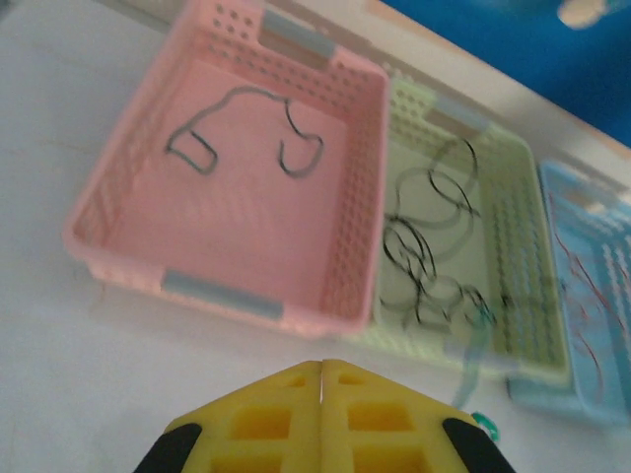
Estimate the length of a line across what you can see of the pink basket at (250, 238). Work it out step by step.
True span ~ 21.3 cm
Edge pixels: (117, 124), (382, 200)
Span in the image = sqrt((382 - 117)**2 + (200 - 124)**2) = 276 px
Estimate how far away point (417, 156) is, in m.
0.505
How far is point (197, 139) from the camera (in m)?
0.382
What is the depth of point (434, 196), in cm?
48.8
